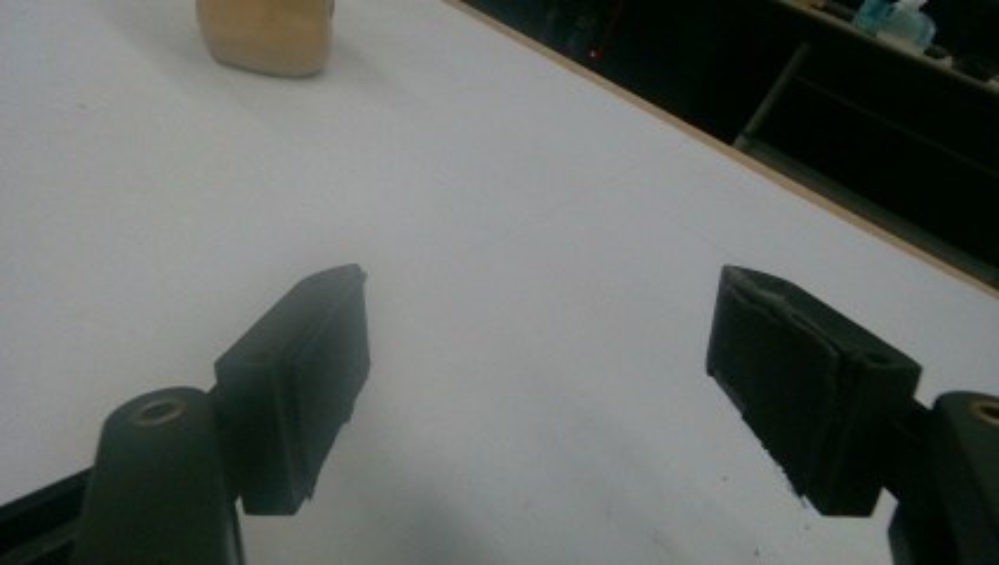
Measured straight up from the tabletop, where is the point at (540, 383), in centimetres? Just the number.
0.0

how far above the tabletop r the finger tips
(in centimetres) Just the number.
5.5

